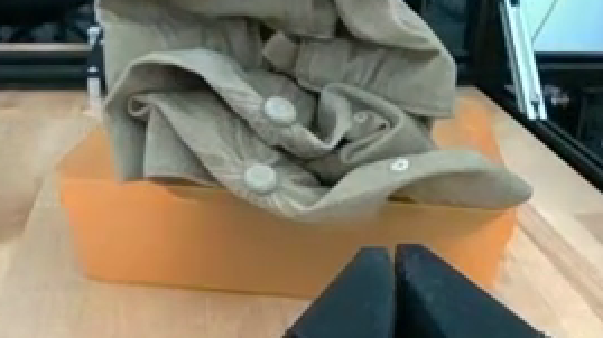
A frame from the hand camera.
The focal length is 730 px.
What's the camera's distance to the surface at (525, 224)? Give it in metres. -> 0.511
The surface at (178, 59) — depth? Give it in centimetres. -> 36.5
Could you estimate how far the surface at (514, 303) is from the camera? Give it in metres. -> 0.417
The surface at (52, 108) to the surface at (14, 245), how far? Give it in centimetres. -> 25.0
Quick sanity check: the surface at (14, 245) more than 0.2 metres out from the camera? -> yes
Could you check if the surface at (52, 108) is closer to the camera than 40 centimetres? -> no
